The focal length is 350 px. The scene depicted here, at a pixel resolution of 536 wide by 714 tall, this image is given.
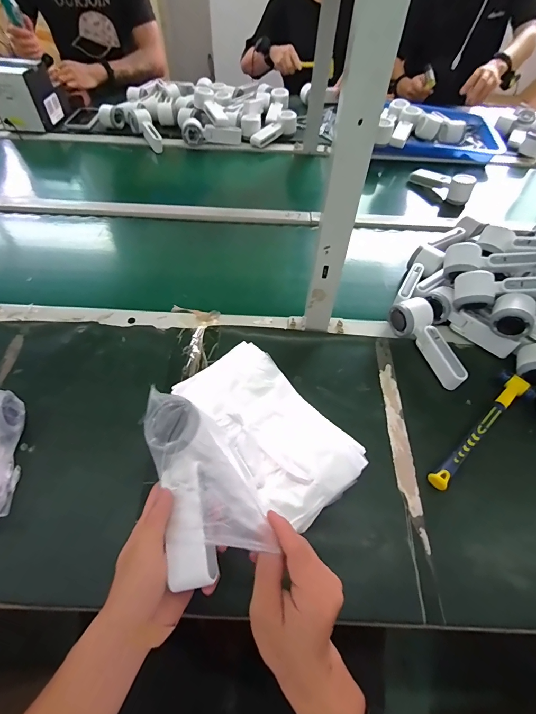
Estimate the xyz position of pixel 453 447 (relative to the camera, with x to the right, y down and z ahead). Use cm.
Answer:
(26.1, 12.7, 49.3)

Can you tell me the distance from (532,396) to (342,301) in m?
0.336

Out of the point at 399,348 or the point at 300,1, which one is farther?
the point at 300,1

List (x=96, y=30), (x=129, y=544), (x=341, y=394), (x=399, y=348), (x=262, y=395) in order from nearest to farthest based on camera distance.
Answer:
(x=129, y=544), (x=262, y=395), (x=341, y=394), (x=399, y=348), (x=96, y=30)

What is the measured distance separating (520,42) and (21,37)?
5.031 feet

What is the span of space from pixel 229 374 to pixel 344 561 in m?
0.270

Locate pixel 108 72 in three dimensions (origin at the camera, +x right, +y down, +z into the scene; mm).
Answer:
(-523, -933, 1145)

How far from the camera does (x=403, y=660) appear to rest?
33.08 inches

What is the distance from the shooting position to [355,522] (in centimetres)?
44.3

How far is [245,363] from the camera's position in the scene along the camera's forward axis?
0.499 metres

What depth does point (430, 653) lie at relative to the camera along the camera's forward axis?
33.59 inches

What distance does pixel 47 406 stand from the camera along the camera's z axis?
1.739 feet

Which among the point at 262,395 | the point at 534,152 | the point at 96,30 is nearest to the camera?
the point at 262,395

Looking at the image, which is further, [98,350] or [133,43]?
[133,43]

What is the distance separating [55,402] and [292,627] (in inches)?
17.96

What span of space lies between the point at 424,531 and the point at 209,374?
34.5cm

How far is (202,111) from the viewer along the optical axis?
1032 millimetres

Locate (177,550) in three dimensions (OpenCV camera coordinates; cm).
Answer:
(-7.9, 16.9, 30.7)

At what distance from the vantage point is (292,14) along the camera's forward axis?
1.244m

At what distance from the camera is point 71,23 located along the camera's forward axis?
1.185m

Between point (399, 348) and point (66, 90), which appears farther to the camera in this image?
point (66, 90)

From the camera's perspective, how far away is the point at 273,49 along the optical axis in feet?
4.015

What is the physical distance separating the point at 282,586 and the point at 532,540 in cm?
35.1
